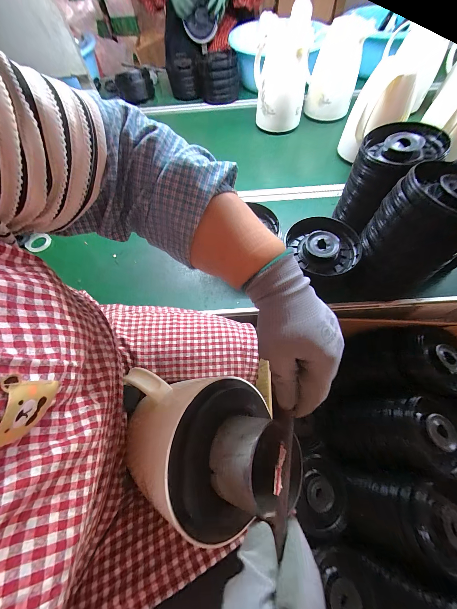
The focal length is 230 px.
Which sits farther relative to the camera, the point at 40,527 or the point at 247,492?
the point at 247,492

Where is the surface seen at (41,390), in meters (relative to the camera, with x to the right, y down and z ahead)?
(-0.119, 0.055, 0.147)

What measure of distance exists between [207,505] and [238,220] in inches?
10.25

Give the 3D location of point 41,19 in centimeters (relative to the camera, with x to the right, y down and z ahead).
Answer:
(-55.4, -84.3, 68.3)

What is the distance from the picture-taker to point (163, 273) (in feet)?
1.70

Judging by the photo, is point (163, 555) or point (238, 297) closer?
point (163, 555)

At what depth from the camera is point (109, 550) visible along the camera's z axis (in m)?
0.24

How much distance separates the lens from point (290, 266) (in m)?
0.21

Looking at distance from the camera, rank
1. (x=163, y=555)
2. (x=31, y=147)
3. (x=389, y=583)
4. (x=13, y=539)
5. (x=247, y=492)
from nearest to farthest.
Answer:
1. (x=13, y=539)
2. (x=31, y=147)
3. (x=247, y=492)
4. (x=163, y=555)
5. (x=389, y=583)

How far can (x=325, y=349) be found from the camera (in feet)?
0.64

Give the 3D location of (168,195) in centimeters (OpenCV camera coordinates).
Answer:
(-5.2, -9.5, 20.3)

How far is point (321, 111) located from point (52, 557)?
40.85 inches

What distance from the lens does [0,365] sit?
0.430 ft

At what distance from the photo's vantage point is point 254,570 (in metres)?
0.15

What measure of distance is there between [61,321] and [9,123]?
0.435 ft

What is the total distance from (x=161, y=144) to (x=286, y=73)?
0.86 metres

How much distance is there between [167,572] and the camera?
0.768ft

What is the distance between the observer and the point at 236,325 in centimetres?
38.9

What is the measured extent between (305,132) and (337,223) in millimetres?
443

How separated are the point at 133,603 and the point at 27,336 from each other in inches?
10.85

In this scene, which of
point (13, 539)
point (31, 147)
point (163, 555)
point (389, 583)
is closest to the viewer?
point (13, 539)

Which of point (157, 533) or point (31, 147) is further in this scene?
point (157, 533)

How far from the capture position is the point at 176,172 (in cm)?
20.0
